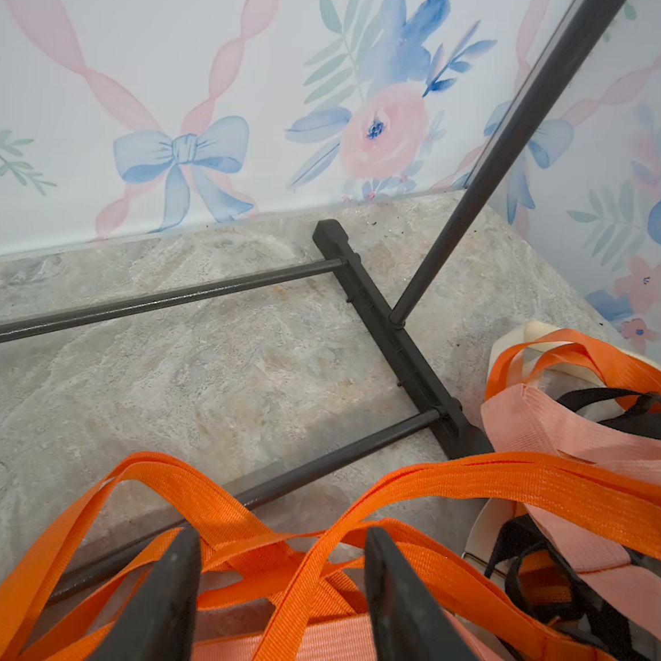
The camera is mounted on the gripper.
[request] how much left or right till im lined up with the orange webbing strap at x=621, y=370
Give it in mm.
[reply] Best guess: 333 mm right.
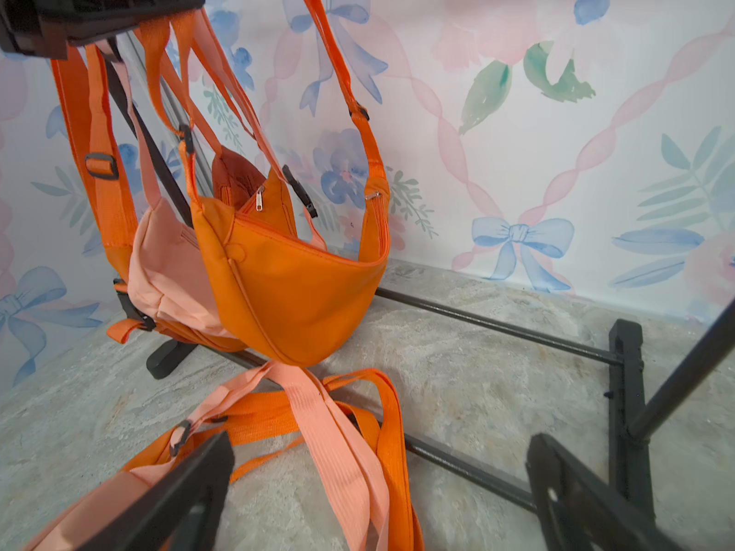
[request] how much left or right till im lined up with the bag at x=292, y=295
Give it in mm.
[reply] Best guess: 88 mm left.
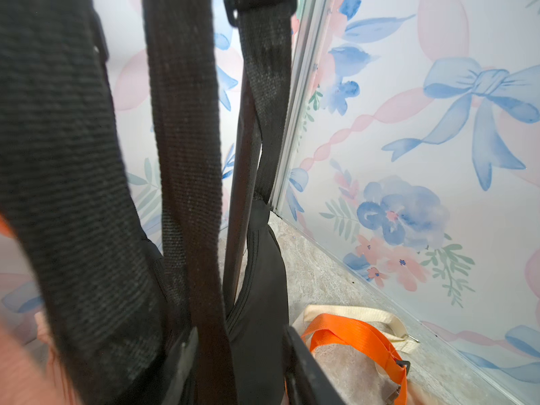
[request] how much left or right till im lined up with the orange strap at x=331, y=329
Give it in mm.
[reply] Best guess: 140 mm right.
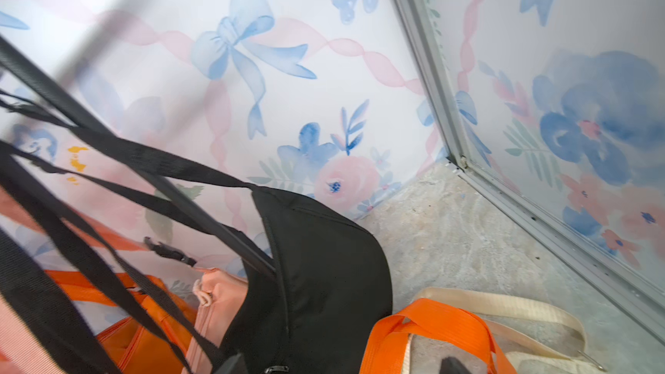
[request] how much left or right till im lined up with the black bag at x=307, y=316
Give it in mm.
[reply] Best guess: 60 mm left.
